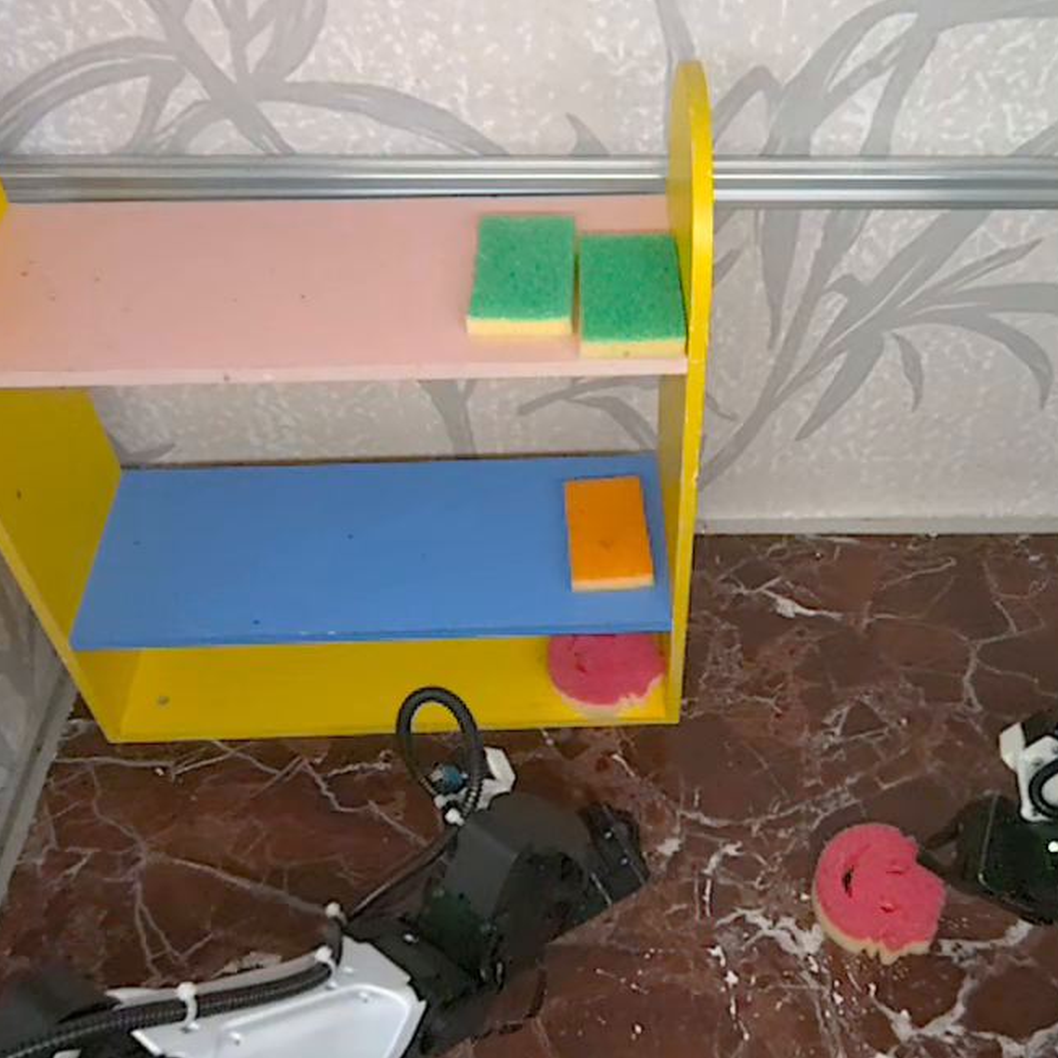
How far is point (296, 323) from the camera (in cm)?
80.2
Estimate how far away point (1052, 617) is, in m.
1.171
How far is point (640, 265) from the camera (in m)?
0.805
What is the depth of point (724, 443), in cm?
120.8
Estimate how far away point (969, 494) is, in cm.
125.9
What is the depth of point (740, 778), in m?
1.052
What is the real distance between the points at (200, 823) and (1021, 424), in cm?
86.5
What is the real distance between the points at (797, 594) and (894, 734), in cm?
18.2
